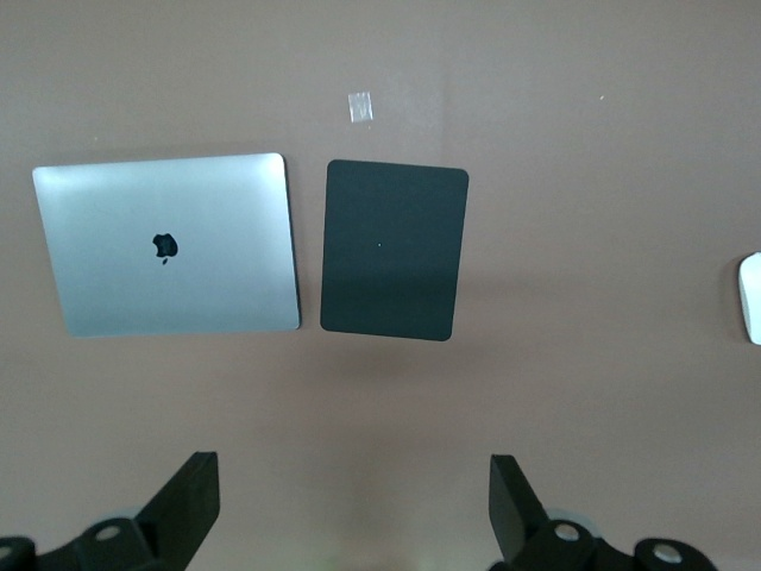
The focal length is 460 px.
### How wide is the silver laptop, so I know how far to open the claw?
0.207 metres

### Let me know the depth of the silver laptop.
0.547 metres

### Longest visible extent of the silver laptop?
0.301 metres

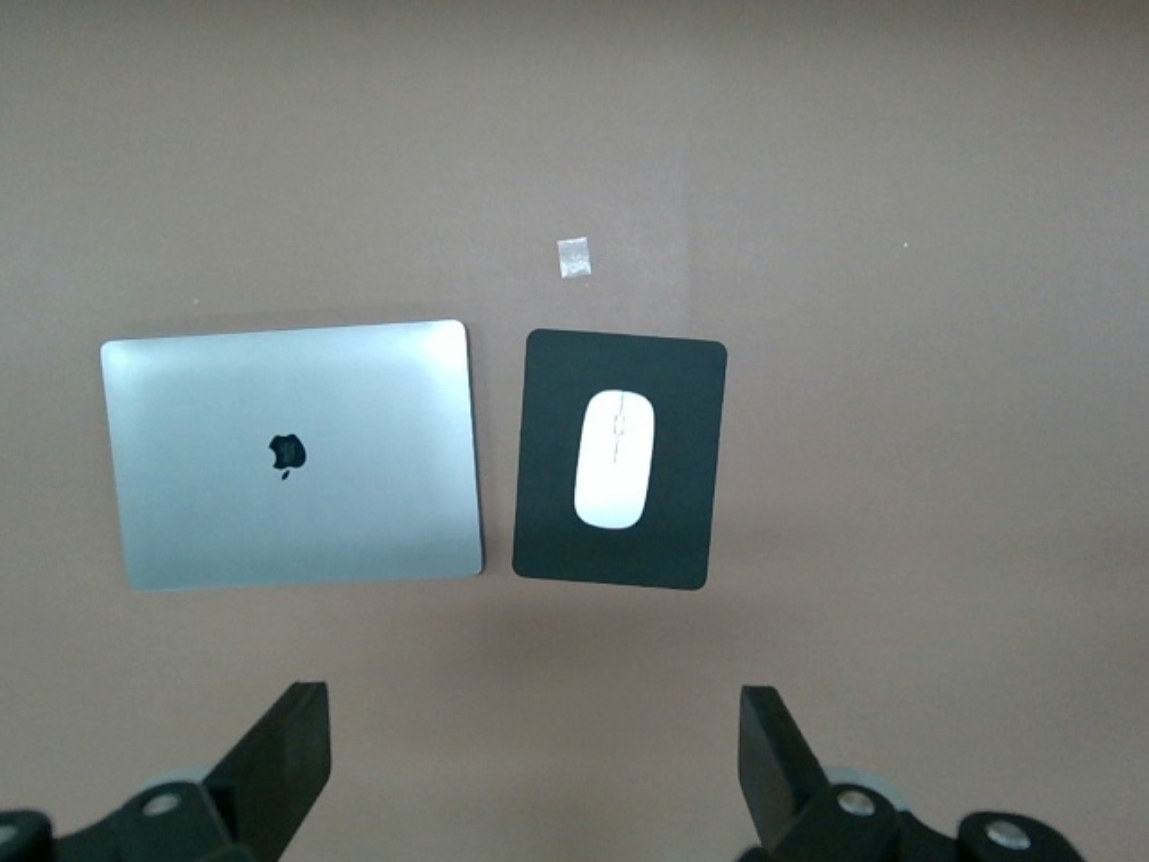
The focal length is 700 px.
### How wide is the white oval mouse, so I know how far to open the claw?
0.060 metres

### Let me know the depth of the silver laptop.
0.567 metres

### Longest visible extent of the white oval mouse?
0.115 metres

